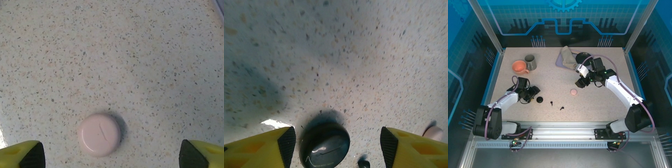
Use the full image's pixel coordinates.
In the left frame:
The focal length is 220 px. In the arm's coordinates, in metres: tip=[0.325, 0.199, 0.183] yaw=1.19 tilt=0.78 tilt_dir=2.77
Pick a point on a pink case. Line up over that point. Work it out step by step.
Pink case: at (100, 133)
Spot straight below the gripper: (112, 145)
Gap right in the image ≈ -0.015 m
Gap up in the image ≈ 0.012 m
Image right, in the arm's axes = (cos(yaw), sin(yaw)) = (cos(1.19), sin(1.19)) = (0.372, 0.928)
Image up, in the arm's axes = (-sin(yaw), cos(yaw)) = (-0.928, 0.372)
Move = gap right * image right + gap up * image up = -0.015 * (0.372, 0.928) + 0.012 * (-0.928, 0.372) = (-0.017, -0.009) m
New position = tip + move = (0.325, 0.199) + (-0.017, -0.009) = (0.308, 0.190) m
Distance to move = sqrt((-0.017)^2 + (-0.009)^2) = 0.019 m
Lined up before moving (within 0.02 m)? 0.019 < 0.02, so yes
